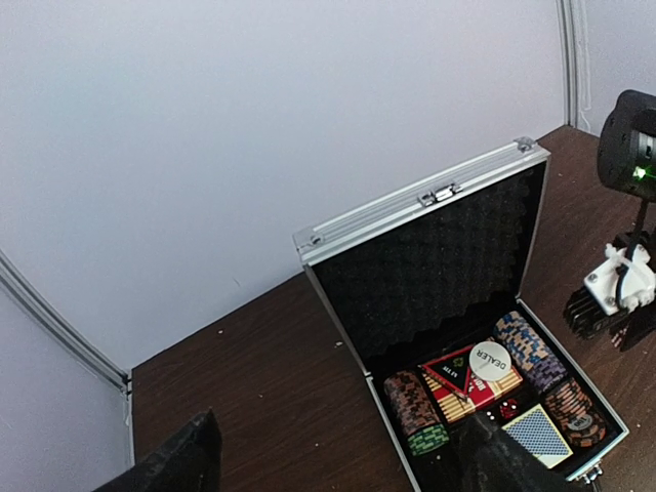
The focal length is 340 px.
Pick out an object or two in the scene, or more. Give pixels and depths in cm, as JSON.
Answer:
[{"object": "white dealer button", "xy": [490, 360], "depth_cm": 32.9}, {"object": "red deck", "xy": [466, 380], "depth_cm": 32.3}]

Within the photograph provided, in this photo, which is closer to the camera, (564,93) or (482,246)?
(482,246)

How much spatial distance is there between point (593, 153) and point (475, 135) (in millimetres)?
282

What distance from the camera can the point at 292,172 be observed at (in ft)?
1.693

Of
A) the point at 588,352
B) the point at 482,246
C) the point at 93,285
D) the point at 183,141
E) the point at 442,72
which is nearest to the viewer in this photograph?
the point at 482,246

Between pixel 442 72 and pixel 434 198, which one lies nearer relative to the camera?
pixel 434 198

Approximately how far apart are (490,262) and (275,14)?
1.345 ft

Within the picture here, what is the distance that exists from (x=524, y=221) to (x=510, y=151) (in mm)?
73

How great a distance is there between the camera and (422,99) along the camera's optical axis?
0.541 meters

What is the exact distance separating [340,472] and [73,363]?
0.476 meters

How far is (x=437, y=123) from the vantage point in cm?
57.5

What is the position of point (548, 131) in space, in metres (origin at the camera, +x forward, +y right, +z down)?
(0.714, 0.530, -0.312)

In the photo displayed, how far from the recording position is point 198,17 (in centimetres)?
34.5

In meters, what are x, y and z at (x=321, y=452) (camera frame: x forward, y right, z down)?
(0.347, -0.018, 0.221)

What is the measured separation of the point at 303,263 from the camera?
221 millimetres

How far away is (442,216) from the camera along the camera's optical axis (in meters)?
0.232

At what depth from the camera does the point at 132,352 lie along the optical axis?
545 mm

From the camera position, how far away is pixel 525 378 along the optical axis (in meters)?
0.313
